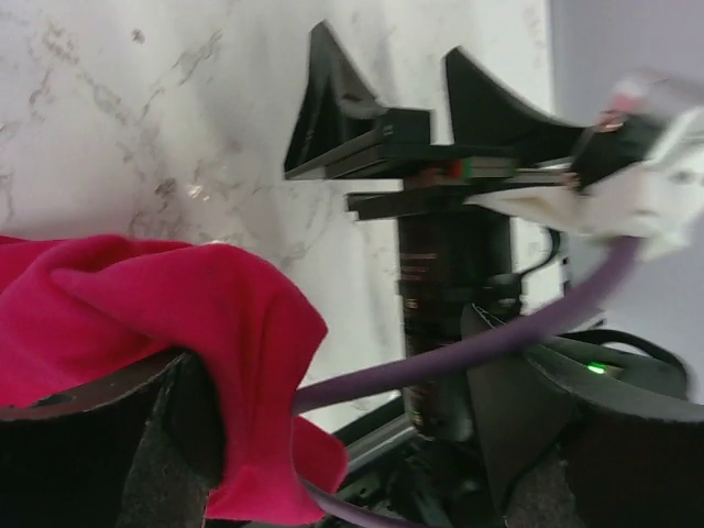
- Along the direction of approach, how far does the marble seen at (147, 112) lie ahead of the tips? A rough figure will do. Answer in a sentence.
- Ignoring sideways offset, the marble seen at (147, 112) is ahead of the fingertips along the tool axis by 15 cm.
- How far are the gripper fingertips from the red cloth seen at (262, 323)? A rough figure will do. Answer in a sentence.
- Distance from the claw tips to the red cloth seen at (262, 323) is estimated at 5 cm.
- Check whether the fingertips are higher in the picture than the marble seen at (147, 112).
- No.
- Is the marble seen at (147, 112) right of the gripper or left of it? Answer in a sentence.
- Horizontally, the marble seen at (147, 112) is offset from the gripper to the left.
